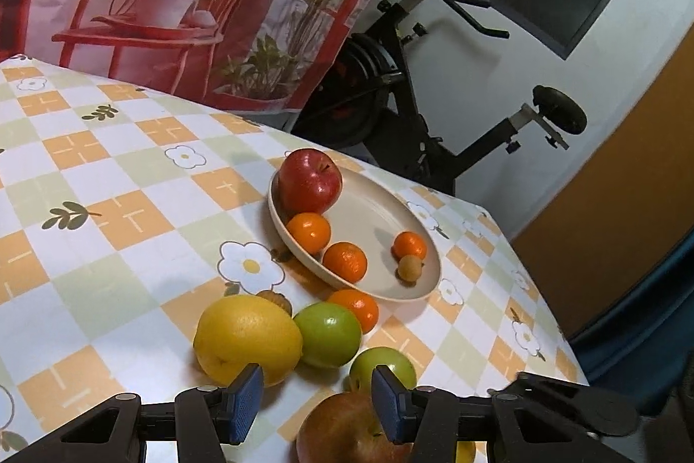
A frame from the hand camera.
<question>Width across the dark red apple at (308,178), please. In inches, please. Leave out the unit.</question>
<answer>2.3</answer>
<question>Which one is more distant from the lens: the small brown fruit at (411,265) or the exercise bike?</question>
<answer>exercise bike</answer>
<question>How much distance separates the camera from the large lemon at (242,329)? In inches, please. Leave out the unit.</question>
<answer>7.6</answer>
